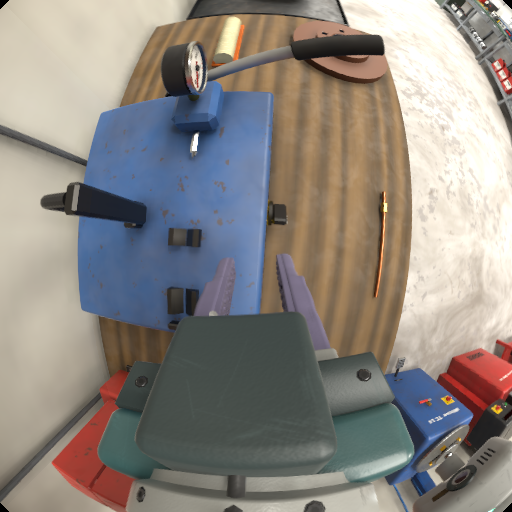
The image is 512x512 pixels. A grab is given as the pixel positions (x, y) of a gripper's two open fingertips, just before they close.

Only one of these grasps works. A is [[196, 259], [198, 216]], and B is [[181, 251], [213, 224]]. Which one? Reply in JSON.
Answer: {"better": "A", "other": "slips"}

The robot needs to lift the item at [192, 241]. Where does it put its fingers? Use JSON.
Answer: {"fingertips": [[195, 210], [199, 265]]}

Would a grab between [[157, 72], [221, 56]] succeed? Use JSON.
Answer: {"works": true}

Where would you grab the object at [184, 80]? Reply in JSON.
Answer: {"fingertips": [[157, 74], [216, 64]]}

